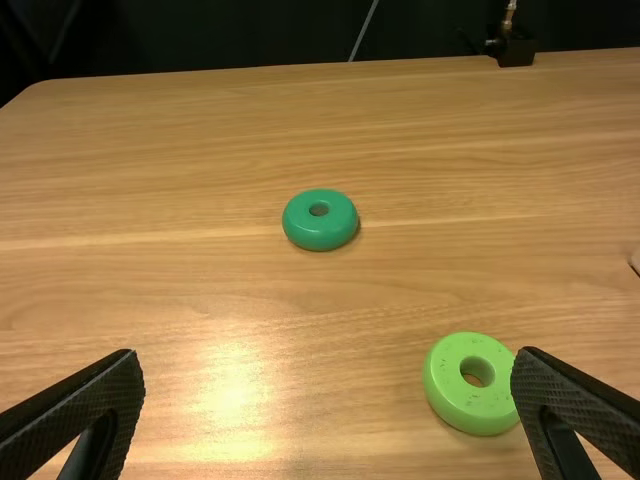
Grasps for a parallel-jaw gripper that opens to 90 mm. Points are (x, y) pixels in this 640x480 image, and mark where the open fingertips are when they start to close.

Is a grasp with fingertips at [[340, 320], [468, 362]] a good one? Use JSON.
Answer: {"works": false, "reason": "finger_hits_object"}

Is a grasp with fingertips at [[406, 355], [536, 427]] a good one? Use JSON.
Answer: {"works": true}

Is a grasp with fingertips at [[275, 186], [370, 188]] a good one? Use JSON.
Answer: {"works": false, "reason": "misses"}

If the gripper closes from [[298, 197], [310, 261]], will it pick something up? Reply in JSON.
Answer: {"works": true}

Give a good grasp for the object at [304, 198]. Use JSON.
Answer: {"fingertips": [[270, 227], [370, 221]]}

